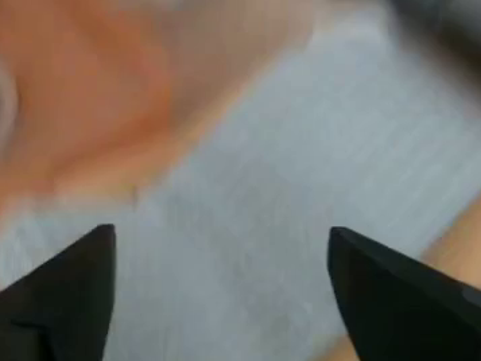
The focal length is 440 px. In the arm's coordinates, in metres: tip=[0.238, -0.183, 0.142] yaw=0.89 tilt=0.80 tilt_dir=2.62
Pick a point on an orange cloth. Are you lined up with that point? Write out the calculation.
Orange cloth: at (62, 73)
Spot straight below the gripper: (246, 310)
Gap right in the image ≈ -0.121 m
Gap up in the image ≈ 0.161 m
Image right, in the arm's axes = (cos(yaw), sin(yaw)) = (cos(0.89), sin(0.89)) = (0.629, 0.777)
Image up, in the arm's axes = (-sin(yaw), cos(yaw)) = (-0.777, 0.629)
Move = gap right * image right + gap up * image up = -0.121 * (0.629, 0.777) + 0.161 * (-0.777, 0.629) = (-0.201, 0.007) m
Goal = tip + move = (0.238, -0.183) + (-0.201, 0.007) = (0.037, -0.176) m
Distance to move = sqrt((-0.201)^2 + 0.007^2) = 0.201 m
Lined up (within 0.02 m)? 0.201 >= 0.02, so no
